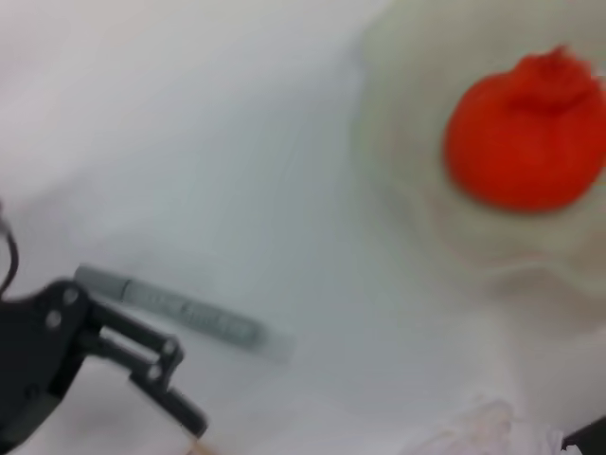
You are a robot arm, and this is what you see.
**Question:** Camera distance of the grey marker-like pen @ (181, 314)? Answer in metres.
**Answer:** 0.312 metres

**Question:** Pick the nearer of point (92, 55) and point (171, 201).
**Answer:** point (171, 201)

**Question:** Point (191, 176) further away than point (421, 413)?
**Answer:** yes

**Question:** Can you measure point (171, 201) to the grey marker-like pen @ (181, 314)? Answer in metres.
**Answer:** 0.072 metres

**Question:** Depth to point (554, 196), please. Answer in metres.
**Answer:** 0.297 metres

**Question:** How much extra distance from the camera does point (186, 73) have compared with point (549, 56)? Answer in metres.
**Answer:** 0.114 metres

